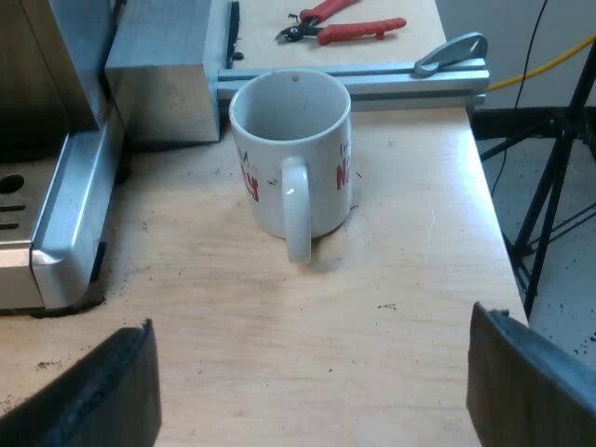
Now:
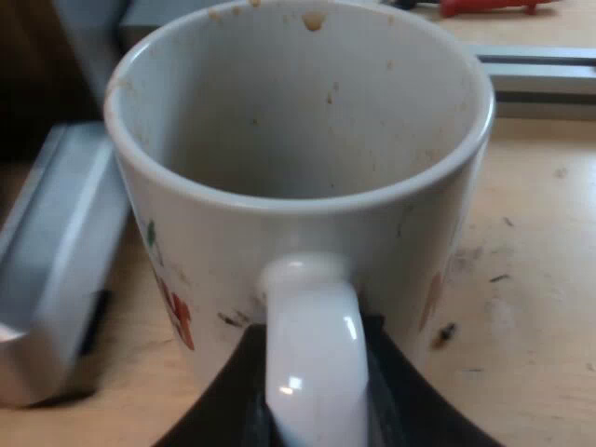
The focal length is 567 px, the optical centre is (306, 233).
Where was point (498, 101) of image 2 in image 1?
[354, 101]
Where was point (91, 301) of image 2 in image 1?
[98, 240]
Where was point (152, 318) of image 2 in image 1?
[135, 256]
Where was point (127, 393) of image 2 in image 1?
[125, 299]
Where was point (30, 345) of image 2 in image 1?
[67, 263]
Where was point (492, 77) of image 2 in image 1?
[347, 85]
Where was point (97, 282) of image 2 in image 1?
[100, 229]
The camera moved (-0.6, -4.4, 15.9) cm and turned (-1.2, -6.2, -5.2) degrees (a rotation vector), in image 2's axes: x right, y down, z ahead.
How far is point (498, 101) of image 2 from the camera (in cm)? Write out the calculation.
Match in image 1: (354, 101)
Lens distortion: small
With the camera's turn undone = (354, 101) rotated by (1.2, 6.2, 5.2) degrees = (430, 94)
Parallax in x = 430 - 498 = -68 px
Pixels from centre = 430 - 306 = 124 px
Depth = (focal length * move right - pixels from centre * move ahead) / parallax = (567 * (-0.6) - 124 * 15.9) / (-68) = (-340.2 - 1971.6) / (-68) = -2311.8 / (-68) = 34.0 cm
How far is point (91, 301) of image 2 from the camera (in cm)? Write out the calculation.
Match in image 1: (98, 240)
Lens distortion: small
With the camera's turn undone = (98, 240) rotated by (1.2, 6.2, 5.2) degrees = (166, 213)
Parallax in y = 213 - 301 = -88 px
Pixels from centre = 213 - 233 = -20 px
Depth = (focal length * move down - pixels from centre * move ahead) / parallax = (567 * (-4.4) - (-20) * 15.9) / (-88) = (-2494.8 - (-318)) / (-88) = -2176.8 / (-88) = 24.7 cm
